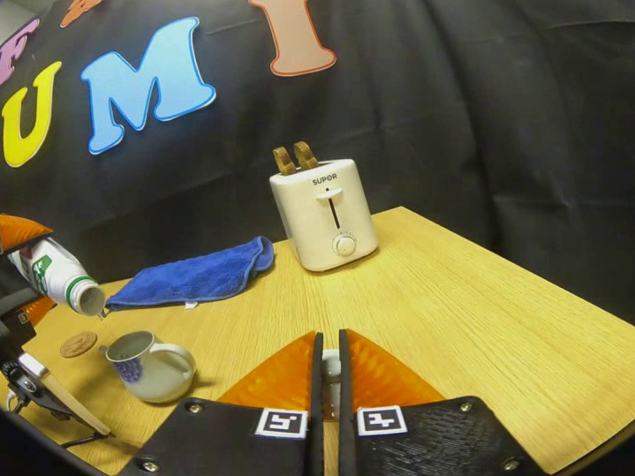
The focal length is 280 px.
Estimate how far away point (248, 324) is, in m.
0.321
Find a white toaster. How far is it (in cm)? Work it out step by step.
Pixel: (318, 193)
Opposite edges: (284, 227), (366, 202)
Apparent size = sqrt((366 - 284)^2 + (227 - 202)^2) = 86 px
Actual size: about 12.8 cm
Depth = focal length * actual size / apparent size = 280 * 12.8 / 86 = 41.7 cm
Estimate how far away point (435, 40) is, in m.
0.506
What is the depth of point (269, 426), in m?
0.056
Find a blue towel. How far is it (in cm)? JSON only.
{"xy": [208, 277], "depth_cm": 43.9}
